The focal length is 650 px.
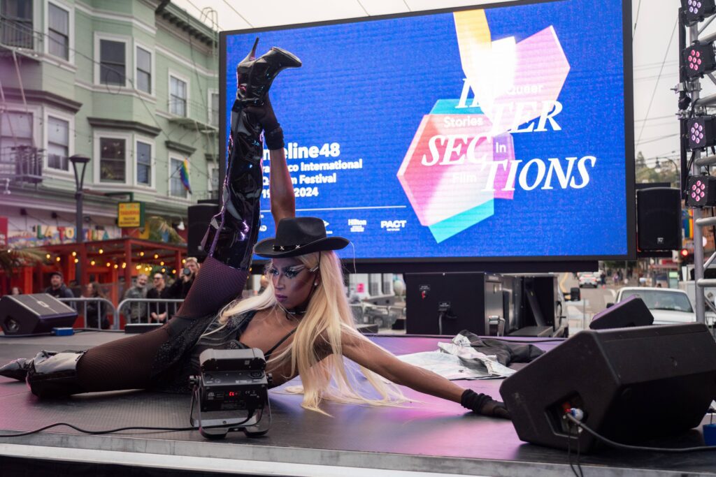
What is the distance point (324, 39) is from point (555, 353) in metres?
5.44

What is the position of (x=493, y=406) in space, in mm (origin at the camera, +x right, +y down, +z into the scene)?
(478, 595, 2309)

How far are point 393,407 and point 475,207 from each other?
12.1ft

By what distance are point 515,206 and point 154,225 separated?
43.2ft

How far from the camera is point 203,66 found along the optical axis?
20.5 metres

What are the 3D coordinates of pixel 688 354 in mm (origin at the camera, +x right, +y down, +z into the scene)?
(969, 340, 1918)

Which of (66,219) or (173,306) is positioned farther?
(66,219)

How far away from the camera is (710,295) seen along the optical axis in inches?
324

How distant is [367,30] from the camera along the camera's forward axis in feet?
21.3

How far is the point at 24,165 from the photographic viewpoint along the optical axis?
45.2 ft

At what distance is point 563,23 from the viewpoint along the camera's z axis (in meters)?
5.98

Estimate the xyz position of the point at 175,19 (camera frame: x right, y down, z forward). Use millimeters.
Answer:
(-5243, -6320, 18828)

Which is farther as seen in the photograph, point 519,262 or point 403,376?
point 519,262

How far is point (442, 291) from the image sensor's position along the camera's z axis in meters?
5.92

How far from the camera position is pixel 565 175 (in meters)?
5.89

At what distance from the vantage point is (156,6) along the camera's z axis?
17.9m

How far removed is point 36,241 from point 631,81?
481 inches

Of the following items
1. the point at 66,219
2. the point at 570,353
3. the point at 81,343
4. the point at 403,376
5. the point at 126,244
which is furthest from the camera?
the point at 66,219

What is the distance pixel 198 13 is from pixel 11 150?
818 centimetres

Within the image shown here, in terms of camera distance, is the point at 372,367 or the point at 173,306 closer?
the point at 372,367

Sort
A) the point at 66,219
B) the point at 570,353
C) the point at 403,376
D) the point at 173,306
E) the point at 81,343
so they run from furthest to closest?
1. the point at 66,219
2. the point at 173,306
3. the point at 81,343
4. the point at 403,376
5. the point at 570,353

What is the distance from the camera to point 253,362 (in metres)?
2.04

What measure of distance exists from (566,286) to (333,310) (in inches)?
1900
